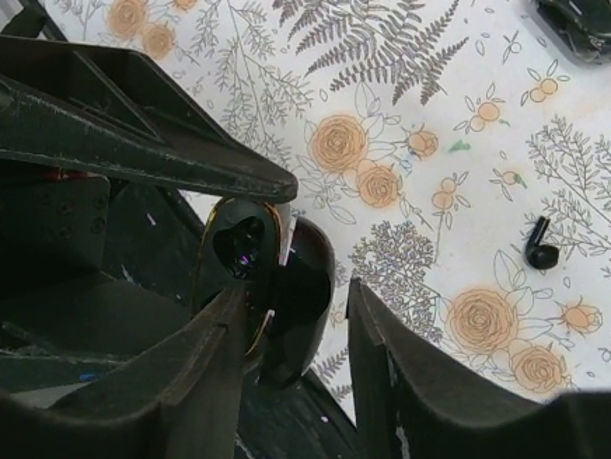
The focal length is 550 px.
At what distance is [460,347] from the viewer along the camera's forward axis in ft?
1.117

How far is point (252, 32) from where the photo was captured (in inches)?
15.83

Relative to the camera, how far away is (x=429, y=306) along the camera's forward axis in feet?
1.143

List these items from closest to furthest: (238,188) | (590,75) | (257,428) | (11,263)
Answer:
(238,188)
(11,263)
(590,75)
(257,428)

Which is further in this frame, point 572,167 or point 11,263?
point 572,167

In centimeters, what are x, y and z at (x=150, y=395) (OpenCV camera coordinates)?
(-2.1, 2.3, 7.5)

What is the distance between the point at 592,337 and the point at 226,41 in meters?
0.316

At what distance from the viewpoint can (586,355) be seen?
31.5cm

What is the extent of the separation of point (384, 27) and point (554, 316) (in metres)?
0.212

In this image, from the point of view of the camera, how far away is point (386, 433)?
0.076 m

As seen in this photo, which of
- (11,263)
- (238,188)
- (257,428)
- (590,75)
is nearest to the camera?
(238,188)

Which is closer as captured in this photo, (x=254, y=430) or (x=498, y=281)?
(x=498, y=281)

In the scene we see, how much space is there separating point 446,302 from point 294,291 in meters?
0.213

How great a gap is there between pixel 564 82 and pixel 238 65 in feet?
0.723

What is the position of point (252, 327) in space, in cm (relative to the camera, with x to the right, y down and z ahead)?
(-1.5, 2.8, 15.6)

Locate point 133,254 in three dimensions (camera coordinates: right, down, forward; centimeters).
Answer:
(-13.6, 2.0, 43.6)

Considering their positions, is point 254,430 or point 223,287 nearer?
point 223,287

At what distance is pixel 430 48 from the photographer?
0.354 metres

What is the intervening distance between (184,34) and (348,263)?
219mm

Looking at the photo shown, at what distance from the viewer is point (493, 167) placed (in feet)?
1.107

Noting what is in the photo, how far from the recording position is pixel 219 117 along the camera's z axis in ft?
1.343

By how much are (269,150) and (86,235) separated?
0.205 m

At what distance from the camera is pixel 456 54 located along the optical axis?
34.8cm
